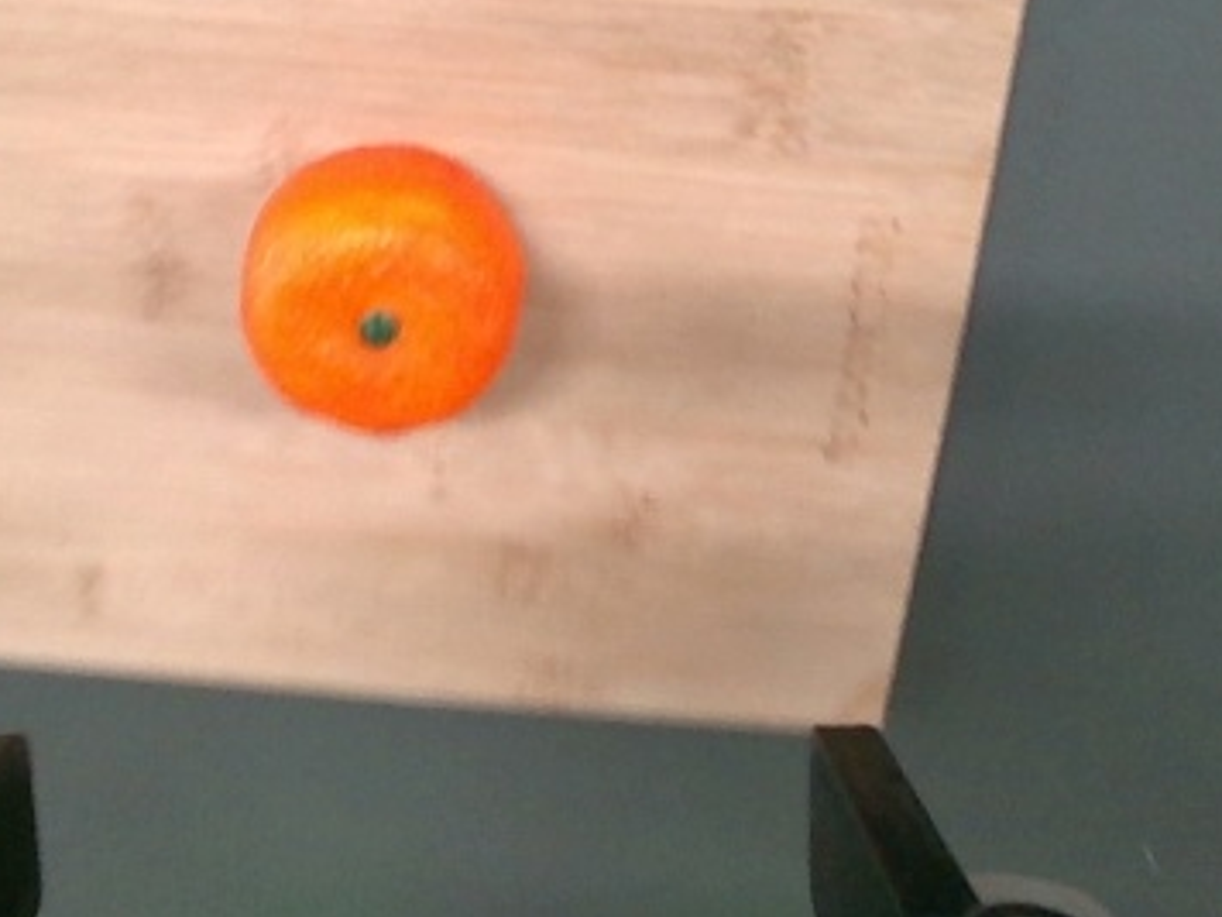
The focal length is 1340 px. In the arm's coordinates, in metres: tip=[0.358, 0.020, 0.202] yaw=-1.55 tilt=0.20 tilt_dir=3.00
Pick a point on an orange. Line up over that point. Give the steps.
Orange: pixel (382, 266)
Going straight down, the gripper lands at: (487, 393)
Error right in the picture ≈ -0.021 m
Error up in the picture ≈ 0.033 m
Picture right, in the arm's axes = (cos(yaw), sin(yaw)) = (cos(-1.55), sin(-1.55)) = (0.021, -1.000)
Picture up, in the arm's axes = (-sin(yaw), cos(yaw)) = (1.000, 0.021)
Move = error right × picture right + error up × picture up = -0.021 × (0.021, -1.000) + 0.033 × (1.000, 0.021) = (0.033, 0.022) m
New position = tip + move = (0.358, 0.020) + (0.033, 0.022) = (0.391, 0.042) m
Distance to move = √(0.033² + 0.022²) = 0.040 m
Already lined up (within 0.02 m)? 0.040 ≥ 0.02, so no
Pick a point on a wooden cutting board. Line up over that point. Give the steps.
Wooden cutting board: pixel (32, 39)
Going straight down, the gripper lands at: (487, 393)
Error right in the picture ≈ -0.113 m
Error up in the picture ≈ 0.080 m
Picture right, in the arm's axes = (cos(yaw), sin(yaw)) = (cos(-1.55), sin(-1.55)) = (0.021, -1.000)
Picture up, in the arm's axes = (-sin(yaw), cos(yaw)) = (1.000, 0.021)
Move = error right × picture right + error up × picture up = -0.113 × (0.021, -1.000) + 0.080 × (1.000, 0.021) = (0.078, 0.115) m
New position = tip + move = (0.358, 0.020) + (0.078, 0.115) = (0.436, 0.135) m
Distance to move = √(0.078² + 0.115²) = 0.139 m
Already lined up (within 0.02 m)? 0.139 ≥ 0.02, so no
